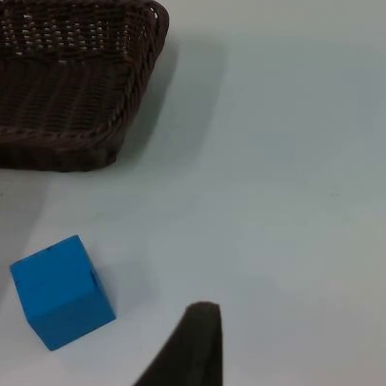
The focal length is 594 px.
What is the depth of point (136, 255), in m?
0.463
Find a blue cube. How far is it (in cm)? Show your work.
Pixel: (62, 291)
Edge pixels: (40, 250), (80, 336)
Size in the image = sqrt((80 - 40)^2 + (336 - 250)^2) = 95 px
Actual size: about 6.6 cm
Distance = focal length * actual size / size in the image = 594 * 6.6 / 95 = 41.3 cm
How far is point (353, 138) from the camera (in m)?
0.524
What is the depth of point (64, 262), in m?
0.405
